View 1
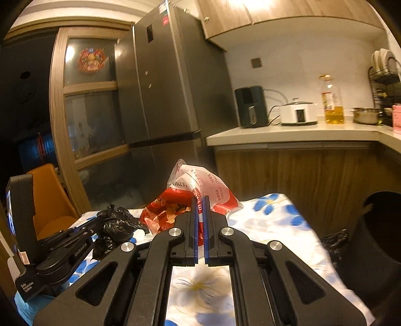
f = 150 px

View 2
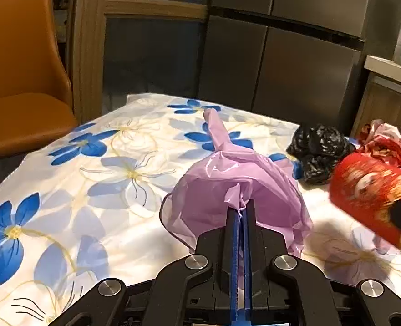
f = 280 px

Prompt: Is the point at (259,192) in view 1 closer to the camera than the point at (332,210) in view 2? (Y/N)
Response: N

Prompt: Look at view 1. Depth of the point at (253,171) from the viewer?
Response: around 81.5cm

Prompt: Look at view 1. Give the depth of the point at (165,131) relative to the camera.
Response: around 89.9cm

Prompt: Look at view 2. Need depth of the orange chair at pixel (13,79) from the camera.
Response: around 92.1cm

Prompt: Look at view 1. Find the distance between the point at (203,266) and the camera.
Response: around 23.5cm

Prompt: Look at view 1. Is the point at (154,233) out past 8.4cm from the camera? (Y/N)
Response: Y

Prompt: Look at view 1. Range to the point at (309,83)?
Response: around 85.8cm

